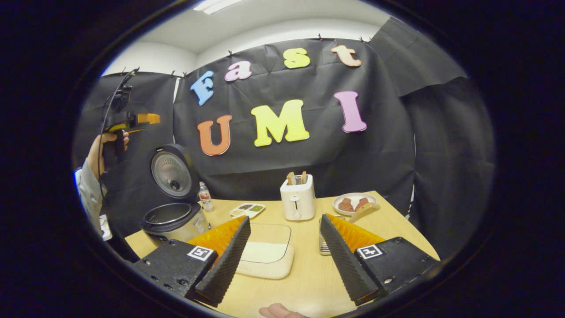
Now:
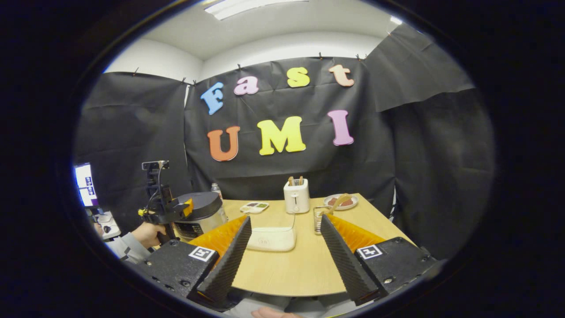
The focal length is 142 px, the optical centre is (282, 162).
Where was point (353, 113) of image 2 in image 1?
[364, 95]
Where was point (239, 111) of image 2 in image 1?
[231, 99]
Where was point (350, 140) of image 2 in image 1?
[363, 126]
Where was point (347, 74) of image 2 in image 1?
[352, 54]
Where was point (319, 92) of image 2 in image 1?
[322, 73]
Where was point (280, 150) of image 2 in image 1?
[278, 139]
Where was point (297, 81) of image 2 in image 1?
[295, 61]
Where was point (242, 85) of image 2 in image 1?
[234, 70]
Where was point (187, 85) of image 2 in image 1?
[177, 77]
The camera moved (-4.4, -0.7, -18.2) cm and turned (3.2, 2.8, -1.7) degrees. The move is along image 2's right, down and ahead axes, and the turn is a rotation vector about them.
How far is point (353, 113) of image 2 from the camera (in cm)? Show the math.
In image 1: (364, 95)
Lens distortion: too large to triangulate
Depth ~ 96.2 cm
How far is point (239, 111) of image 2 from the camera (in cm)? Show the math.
In image 1: (231, 99)
Lens distortion: too large to triangulate
Depth ~ 108.5 cm
